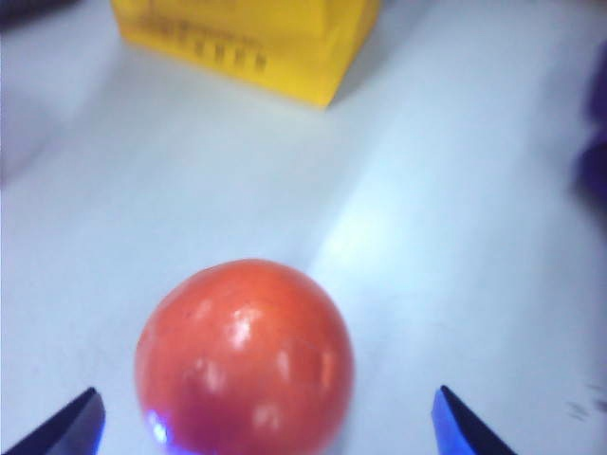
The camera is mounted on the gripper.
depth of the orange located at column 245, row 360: 0.138m
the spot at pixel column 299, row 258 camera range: 0.228m
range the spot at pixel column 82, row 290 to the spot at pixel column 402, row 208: 0.175m
